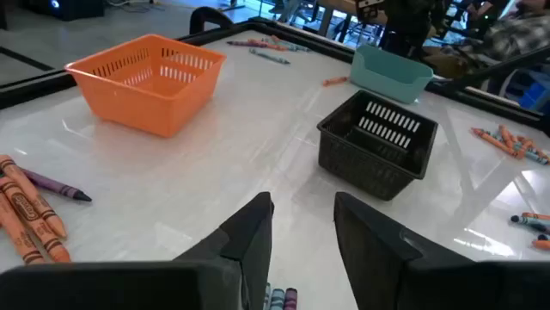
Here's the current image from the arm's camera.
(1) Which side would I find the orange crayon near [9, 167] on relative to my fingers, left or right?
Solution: left
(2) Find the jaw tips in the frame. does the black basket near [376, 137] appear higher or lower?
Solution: higher
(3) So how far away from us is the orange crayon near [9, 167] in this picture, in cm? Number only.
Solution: 20.9
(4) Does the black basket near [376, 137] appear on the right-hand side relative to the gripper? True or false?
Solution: true
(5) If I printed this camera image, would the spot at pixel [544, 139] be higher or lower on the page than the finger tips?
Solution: higher
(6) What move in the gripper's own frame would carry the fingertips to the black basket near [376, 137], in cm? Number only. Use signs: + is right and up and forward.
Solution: (13.1, -5.3, 28.8)
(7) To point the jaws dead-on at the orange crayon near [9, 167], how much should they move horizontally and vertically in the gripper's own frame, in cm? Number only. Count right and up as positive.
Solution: (-21.4, -2.3)
